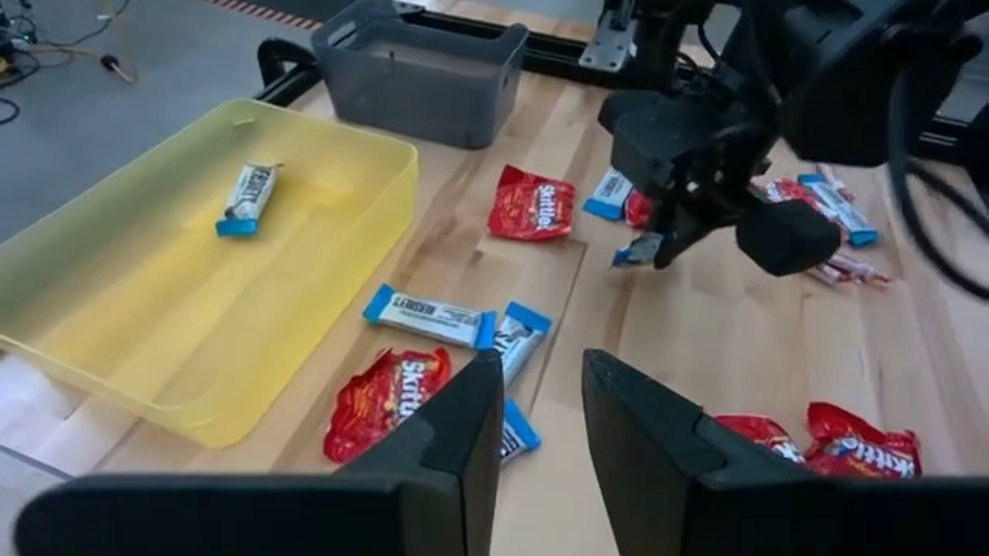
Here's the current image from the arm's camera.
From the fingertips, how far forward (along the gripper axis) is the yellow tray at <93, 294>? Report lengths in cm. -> 24cm.
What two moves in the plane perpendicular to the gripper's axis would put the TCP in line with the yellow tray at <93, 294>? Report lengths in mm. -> 307mm to the left / 76mm down.
